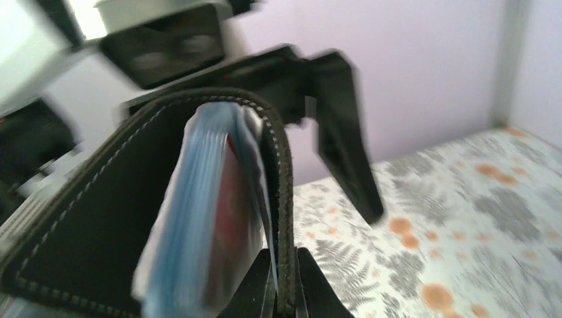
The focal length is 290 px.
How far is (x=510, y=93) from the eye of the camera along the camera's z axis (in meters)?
0.665

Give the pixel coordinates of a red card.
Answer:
(232, 218)

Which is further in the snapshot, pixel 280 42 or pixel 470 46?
pixel 470 46

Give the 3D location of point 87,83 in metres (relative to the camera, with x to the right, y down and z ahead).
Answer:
(-0.410, -0.164, 0.592)

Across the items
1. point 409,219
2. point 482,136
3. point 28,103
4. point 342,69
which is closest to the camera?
point 342,69

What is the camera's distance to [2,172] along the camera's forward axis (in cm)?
30.9

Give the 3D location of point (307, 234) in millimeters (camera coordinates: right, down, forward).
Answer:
(51, 151, 587)

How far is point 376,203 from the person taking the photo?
12.9 cm

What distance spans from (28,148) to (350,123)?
37.7 centimetres

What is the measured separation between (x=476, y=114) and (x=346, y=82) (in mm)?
741

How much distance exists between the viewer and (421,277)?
45.2 centimetres

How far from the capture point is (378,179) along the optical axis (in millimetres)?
663

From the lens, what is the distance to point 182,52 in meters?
0.115

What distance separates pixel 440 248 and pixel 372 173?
1.457 ft

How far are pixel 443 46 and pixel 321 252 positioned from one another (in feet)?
1.674

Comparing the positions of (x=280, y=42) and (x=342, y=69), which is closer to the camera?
(x=342, y=69)

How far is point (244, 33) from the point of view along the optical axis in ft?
1.852

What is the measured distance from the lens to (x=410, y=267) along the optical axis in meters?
0.471
